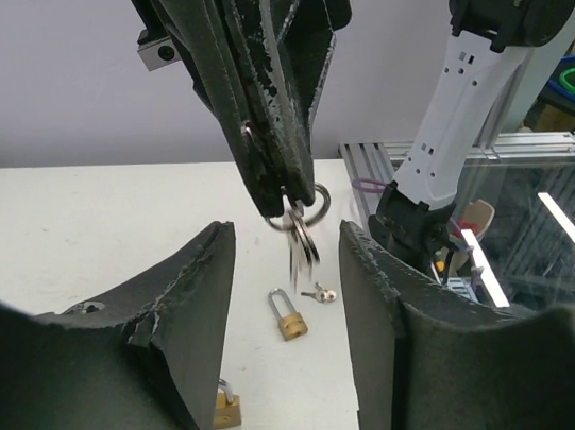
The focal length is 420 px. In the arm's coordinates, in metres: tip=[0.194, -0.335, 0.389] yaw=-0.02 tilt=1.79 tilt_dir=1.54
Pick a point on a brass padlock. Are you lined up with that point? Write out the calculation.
Brass padlock: pixel (292, 325)
Spot straight below the gripper: (285, 230)
Gap right in the image ~ 0.003 m
Gap up in the image ~ 0.190 m, after correcting for the viewing angle (in raw pixels, the point is below the landing spot)
Image right, in the arm's axes = (cos(yaw), sin(yaw)) = (cos(-0.02), sin(-0.02)) = (1.000, -0.020)
Image up, in the arm's axes = (-sin(yaw), cos(yaw)) = (0.020, 1.000)
Move = gap right * image right + gap up * image up = 0.003 * (1.000, -0.020) + 0.190 * (0.020, 1.000) = (0.007, 0.190) m
Target = tip + move = (0.194, -0.335) + (0.007, 0.190) = (0.201, -0.145) m
Distance to move = sqrt(0.007**2 + 0.190**2) = 0.190 m
Lined up (within 0.02 m)? 0.190 >= 0.02, so no
